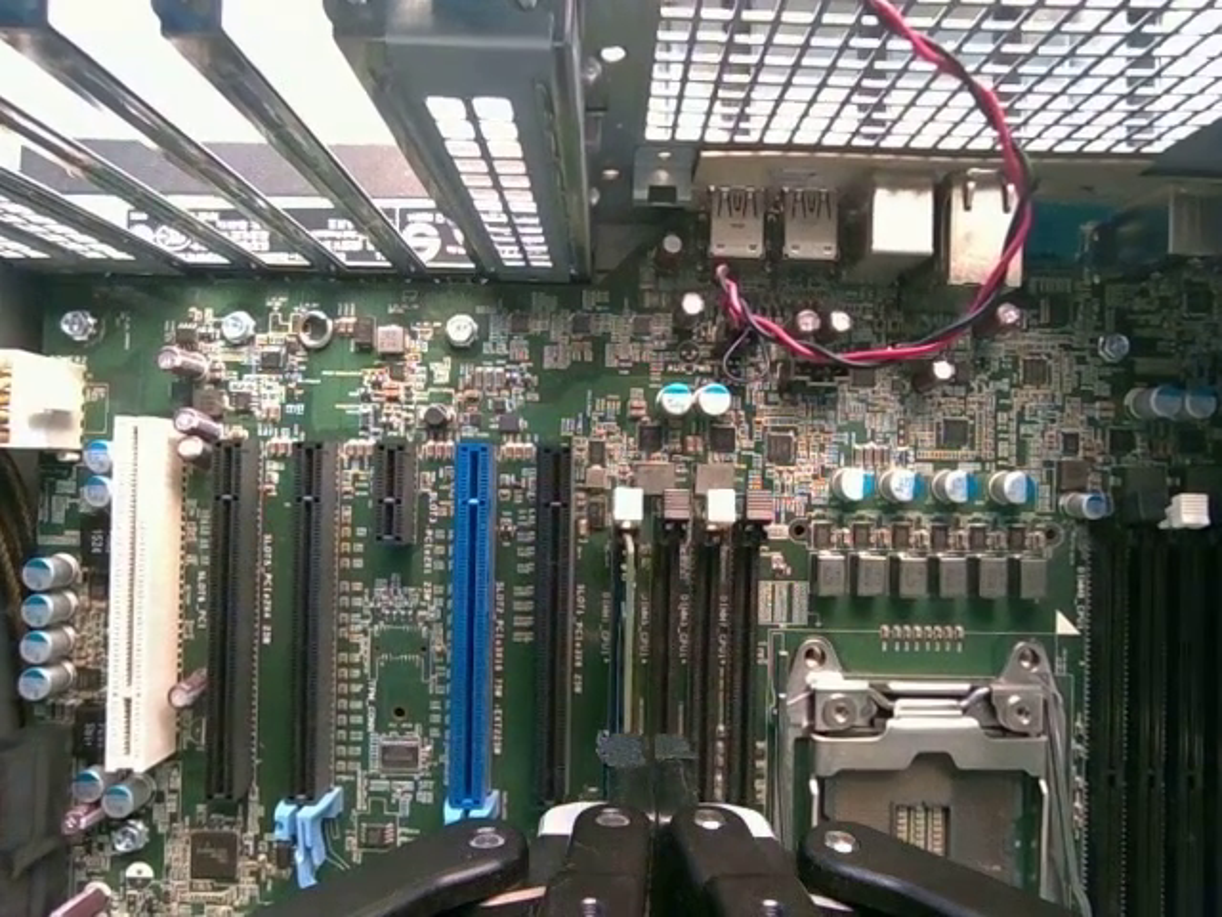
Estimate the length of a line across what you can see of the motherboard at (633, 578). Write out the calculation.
Physical size ≈ 26.8 cm
Opposite edges: (73, 587), (1091, 571)
Apparent size = sqrt((1091 - 73)^2 + (587 - 571)^2) = 1018 px
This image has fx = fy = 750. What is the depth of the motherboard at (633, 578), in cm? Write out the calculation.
Distance from the camera = focal length * physical size / apparent size = 750 * 26.8 / 1018 = 19.7 cm
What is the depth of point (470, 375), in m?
0.198
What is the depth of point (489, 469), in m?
0.189
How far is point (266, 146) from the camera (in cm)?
12.2
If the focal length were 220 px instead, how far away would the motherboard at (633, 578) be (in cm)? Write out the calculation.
Distance from the camera = focal length * physical size / apparent size = 220 * 26.8 / 1018 = 5.8 cm
